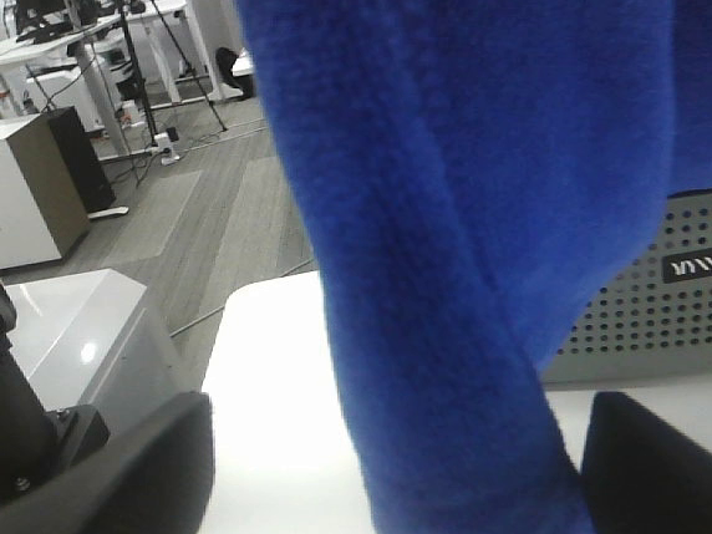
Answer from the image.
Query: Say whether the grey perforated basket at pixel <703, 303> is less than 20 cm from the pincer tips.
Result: nope
